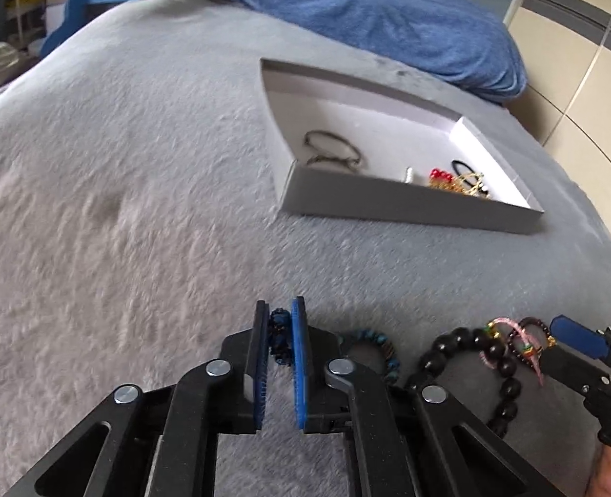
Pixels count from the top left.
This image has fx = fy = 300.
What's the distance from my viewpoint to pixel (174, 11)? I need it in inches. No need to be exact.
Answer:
Somewhere near 17 in.
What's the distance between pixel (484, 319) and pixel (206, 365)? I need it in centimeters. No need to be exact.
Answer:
Somewhere around 18 cm.
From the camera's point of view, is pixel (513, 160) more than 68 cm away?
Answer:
no
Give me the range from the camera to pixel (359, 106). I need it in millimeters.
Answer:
About 323 mm from the camera.
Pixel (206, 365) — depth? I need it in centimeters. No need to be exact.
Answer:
Depth: 8 cm.
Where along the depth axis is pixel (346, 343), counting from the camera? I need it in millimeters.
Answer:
It's roughly 137 mm from the lens.
